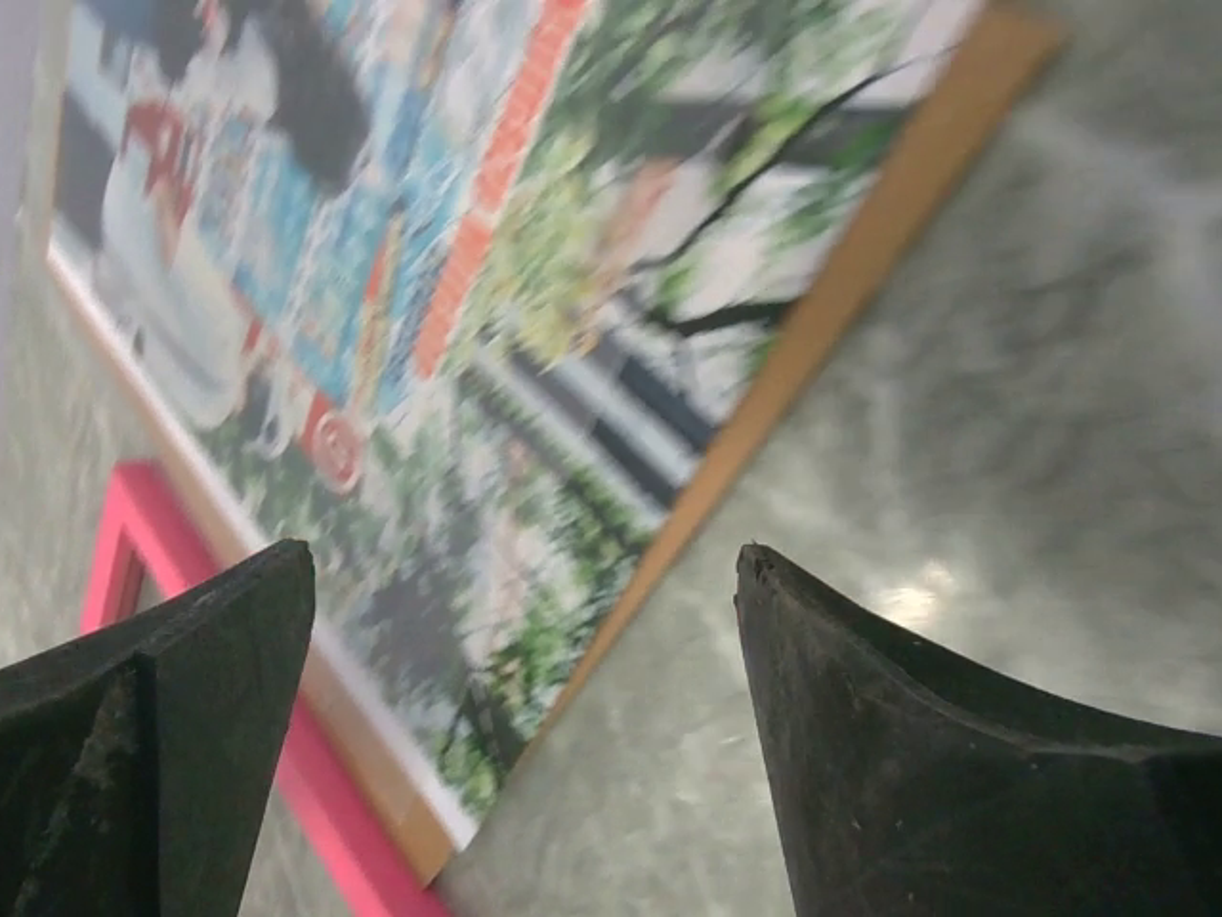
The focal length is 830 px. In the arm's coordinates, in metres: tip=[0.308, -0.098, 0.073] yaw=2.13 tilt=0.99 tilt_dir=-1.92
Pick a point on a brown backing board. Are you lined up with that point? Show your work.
Brown backing board: pixel (1007, 46)
Spot straight below the gripper: (709, 508)
Offset right in the image ~ 0.057 m
Offset up in the image ~ 0.089 m
Image right, in the arm's axes = (cos(yaw), sin(yaw)) = (cos(2.13), sin(2.13)) = (-0.531, 0.848)
Image up, in the arm's axes = (-sin(yaw), cos(yaw)) = (-0.848, -0.531)
Move = offset right * image right + offset up * image up = 0.057 * (-0.531, 0.848) + 0.089 * (-0.848, -0.531) = (-0.106, 0.001) m
New position = tip + move = (0.308, -0.098) + (-0.106, 0.001) = (0.202, -0.097) m
Length of the move = sqrt((-0.106)**2 + 0.001**2) = 0.106 m
Lined up (within 0.02 m)? 0.106 >= 0.02, so no
